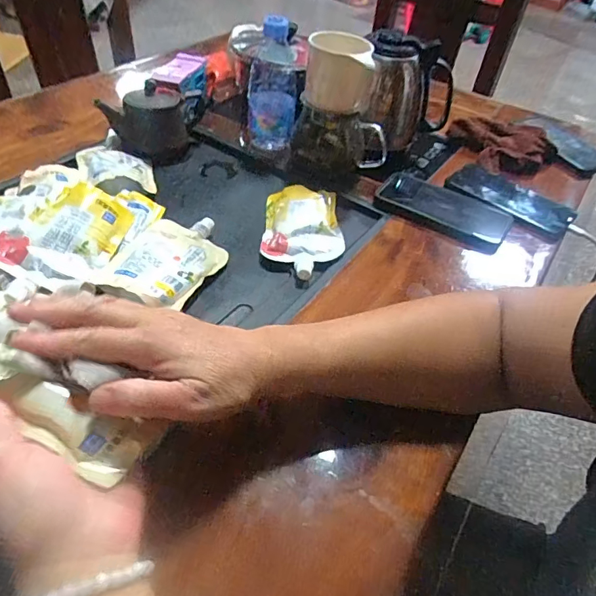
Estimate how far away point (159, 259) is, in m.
0.460
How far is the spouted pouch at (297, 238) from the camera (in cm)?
53.3
